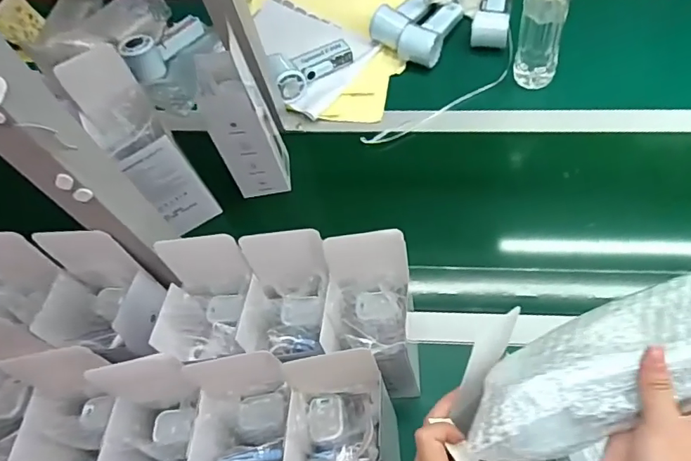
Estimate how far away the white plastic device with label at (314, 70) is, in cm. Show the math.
Edges: (274, 80), (352, 52)
Physical size ≈ 13.4 cm
Size in the image = √((352 - 274)² + (80 - 52)²) = 83 px
Focal length ≈ 500 px
Distance = focal length × physical size / size in the image = 500 × 13.4 / 83 = 80.7 cm
